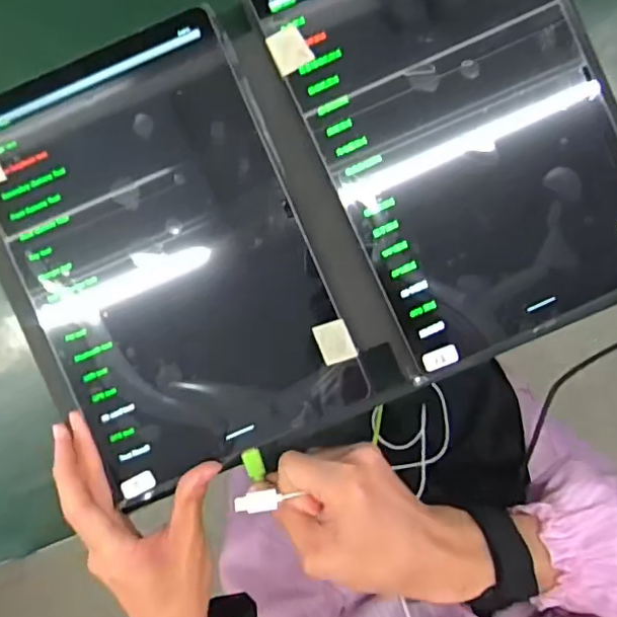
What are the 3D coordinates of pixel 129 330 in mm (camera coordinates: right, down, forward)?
(-108, 13, 346)

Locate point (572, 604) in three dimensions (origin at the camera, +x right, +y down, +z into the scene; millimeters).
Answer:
(159, 178, 353)

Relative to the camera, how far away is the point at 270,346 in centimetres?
34.5

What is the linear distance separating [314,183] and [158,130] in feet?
0.321

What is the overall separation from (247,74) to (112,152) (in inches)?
3.67

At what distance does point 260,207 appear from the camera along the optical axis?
0.337m

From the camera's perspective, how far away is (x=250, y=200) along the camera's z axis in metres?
0.337

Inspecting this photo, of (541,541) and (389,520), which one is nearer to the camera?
(389,520)

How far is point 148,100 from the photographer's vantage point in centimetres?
33.4

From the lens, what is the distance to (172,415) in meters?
0.349

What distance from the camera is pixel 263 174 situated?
1.102 ft

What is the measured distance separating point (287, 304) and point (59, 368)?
14.4 centimetres

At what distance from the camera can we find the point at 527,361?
1.096 m

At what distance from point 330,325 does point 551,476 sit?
0.633ft

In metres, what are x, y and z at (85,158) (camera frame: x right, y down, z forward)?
(-0.133, -0.090, 0.338)

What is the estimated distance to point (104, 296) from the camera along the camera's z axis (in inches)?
13.61

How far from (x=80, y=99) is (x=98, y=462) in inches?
8.58

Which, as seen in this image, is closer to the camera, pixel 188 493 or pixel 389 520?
pixel 389 520

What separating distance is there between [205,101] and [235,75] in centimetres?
2.4

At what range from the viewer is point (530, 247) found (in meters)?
0.338
